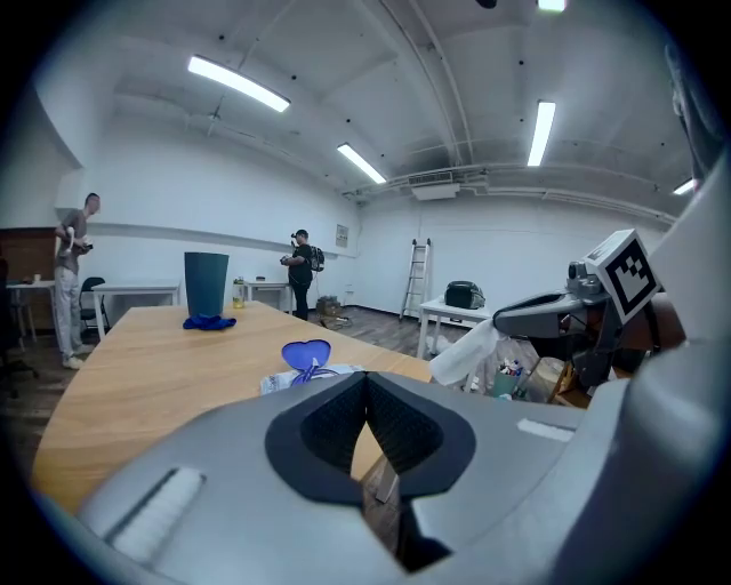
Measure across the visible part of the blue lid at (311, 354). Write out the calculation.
Physical size: about 10.4 cm
Edges: (283, 358), (331, 352)
Size in pixels = sqrt((331 - 283)^2 + (358 - 352)^2) = 48 px
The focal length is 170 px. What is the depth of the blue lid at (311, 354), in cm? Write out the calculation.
Distance from the camera = focal length * physical size / size in pixels = 170 * 10.4 / 48 = 36.8 cm
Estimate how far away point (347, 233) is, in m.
4.54
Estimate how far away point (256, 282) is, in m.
2.46
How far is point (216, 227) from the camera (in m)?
2.10
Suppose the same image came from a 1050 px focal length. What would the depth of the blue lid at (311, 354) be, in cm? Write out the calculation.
Distance from the camera = focal length * physical size / size in pixels = 1050 * 10.4 / 48 = 227.5 cm
